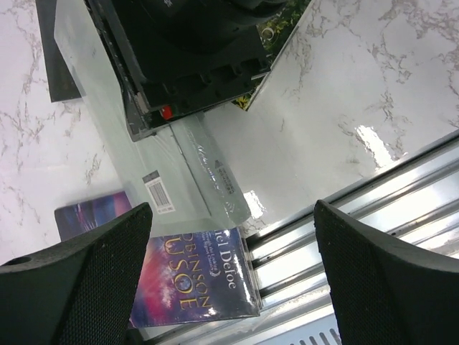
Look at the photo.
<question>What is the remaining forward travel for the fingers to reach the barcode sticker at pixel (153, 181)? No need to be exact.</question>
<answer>Looks like 2 in.</answer>
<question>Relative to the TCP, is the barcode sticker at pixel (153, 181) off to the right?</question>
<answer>no</answer>
